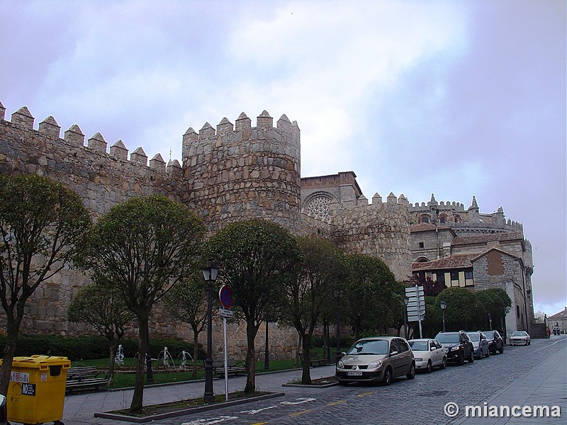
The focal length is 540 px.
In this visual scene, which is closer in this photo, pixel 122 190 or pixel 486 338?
pixel 122 190

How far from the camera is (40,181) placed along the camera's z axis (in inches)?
399

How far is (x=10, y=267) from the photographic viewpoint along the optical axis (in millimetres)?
10008

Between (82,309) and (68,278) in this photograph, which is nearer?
(82,309)

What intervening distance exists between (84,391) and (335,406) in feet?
21.1

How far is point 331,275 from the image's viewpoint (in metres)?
16.1

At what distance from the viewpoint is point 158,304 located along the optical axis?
883 inches

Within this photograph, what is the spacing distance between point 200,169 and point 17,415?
57.1 ft

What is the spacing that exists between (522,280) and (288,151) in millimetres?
47302

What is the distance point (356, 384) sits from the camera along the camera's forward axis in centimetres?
1580

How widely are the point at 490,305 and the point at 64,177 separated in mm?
34801

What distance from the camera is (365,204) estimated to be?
115ft

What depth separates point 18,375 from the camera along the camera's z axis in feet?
26.9

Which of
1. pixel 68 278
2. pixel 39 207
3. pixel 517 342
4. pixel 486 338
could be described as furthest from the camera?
pixel 517 342

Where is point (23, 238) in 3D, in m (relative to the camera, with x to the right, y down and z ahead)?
(-4.76, 0.47, 9.95)

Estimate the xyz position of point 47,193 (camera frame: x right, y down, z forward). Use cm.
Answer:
(-437, -36, 1006)

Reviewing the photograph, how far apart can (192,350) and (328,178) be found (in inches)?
1665

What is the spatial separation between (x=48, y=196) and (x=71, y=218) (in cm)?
59

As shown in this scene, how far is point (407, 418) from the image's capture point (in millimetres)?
9383

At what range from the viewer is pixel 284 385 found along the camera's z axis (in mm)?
15297

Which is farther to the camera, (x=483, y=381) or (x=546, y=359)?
(x=546, y=359)

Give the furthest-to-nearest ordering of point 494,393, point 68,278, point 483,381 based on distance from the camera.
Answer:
point 68,278 → point 483,381 → point 494,393

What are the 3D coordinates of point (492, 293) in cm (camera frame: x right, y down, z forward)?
(1745, 676, 4534)
